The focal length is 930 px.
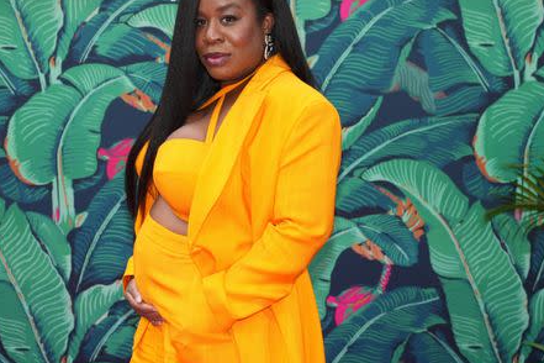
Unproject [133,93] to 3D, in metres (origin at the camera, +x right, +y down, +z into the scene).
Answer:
(-0.52, -0.33, 3.50)

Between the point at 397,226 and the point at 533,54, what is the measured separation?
0.82 metres

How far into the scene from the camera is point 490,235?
3633 millimetres

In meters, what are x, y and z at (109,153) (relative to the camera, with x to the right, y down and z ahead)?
(-0.62, -0.11, 3.52)

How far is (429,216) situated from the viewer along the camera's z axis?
3.61 metres

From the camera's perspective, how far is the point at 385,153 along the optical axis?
3579 mm

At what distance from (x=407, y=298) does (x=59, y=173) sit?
143cm

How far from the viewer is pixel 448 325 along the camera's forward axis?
145 inches

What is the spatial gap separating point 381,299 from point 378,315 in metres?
0.07

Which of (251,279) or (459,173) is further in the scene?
(459,173)

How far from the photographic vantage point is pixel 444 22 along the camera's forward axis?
11.6 feet

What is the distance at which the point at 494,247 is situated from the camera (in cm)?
364

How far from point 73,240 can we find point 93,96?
554 millimetres

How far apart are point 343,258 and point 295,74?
1812mm

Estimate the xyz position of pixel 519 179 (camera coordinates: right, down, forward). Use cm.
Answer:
(95, -1, 361)

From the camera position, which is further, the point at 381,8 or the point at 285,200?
the point at 381,8

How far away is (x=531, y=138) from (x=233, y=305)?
2.17 meters

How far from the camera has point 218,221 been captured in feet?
5.88

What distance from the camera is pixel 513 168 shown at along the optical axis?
361 centimetres

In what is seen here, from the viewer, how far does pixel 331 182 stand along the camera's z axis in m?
1.77

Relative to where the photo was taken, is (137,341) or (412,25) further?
(412,25)
